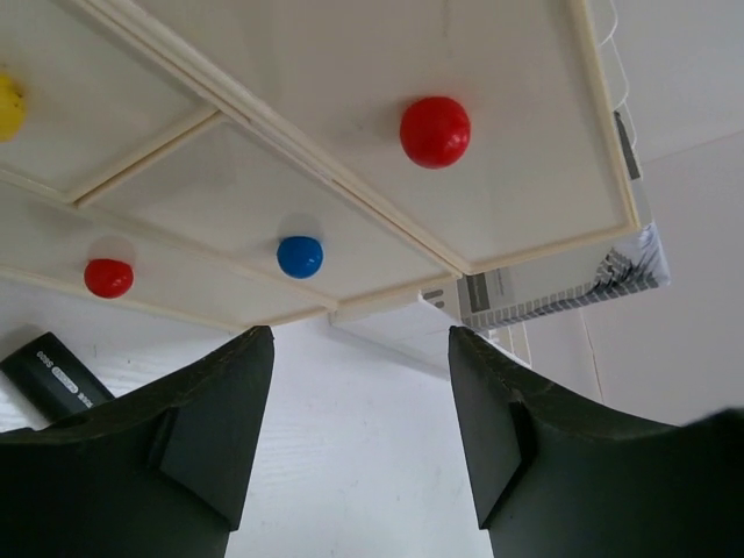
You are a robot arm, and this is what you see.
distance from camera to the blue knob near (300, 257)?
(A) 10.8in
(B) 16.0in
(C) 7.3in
(C) 7.3in
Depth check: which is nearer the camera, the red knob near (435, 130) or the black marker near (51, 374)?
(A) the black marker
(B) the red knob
(B) the red knob
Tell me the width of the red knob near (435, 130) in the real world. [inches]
0.7in.
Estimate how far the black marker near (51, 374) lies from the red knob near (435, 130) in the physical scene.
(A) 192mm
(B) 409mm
(A) 192mm
